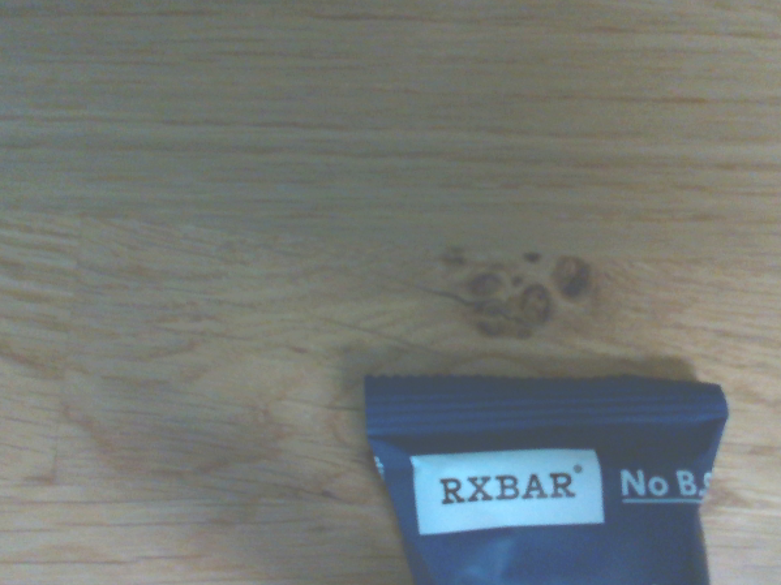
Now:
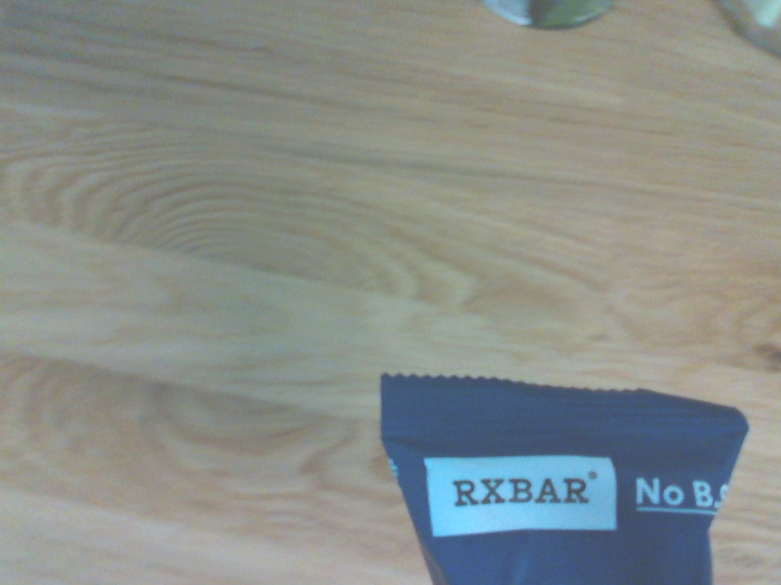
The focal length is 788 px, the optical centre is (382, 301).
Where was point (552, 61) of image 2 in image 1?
out of view
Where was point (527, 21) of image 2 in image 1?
out of view
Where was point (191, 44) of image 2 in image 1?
out of view
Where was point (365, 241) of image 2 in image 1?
out of view
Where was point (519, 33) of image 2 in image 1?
out of view
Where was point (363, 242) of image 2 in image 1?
out of view
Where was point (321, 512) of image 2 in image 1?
out of view
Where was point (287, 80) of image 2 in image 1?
out of view
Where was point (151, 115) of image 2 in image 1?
out of view
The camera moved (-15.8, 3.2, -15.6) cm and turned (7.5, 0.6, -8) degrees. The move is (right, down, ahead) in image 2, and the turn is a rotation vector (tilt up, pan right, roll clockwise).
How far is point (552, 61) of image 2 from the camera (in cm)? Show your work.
In image 1: out of view, so can't triangulate
Depth ≈ 32.6 cm
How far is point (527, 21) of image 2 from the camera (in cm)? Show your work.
In image 1: out of view, so can't triangulate
Depth ≈ 32.9 cm
